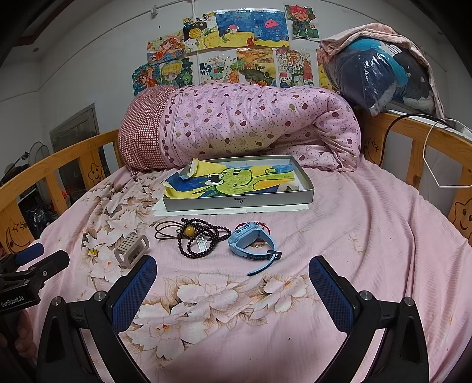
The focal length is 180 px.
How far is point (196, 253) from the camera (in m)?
0.291
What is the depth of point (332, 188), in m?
0.403
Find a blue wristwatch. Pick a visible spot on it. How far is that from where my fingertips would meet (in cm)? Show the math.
Where the fingertips would meet: pixel (234, 255), depth: about 12.9 cm
Blue wristwatch: pixel (246, 234), depth: about 27.2 cm
Forward = object depth - fingertip depth = 27.2 - 12.9 = 14.3 cm
Right of the fingertips: about 2.0 cm
Down from the fingertips: about 0.8 cm
Distance = sqrt(forward^2 + right^2 + down^2) = sqrt(14.3^2 + 2.0^2 + 0.8^2) = 14.5 cm
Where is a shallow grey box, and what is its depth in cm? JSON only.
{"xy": [303, 196], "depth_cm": 37.2}
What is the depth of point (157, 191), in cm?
50.9
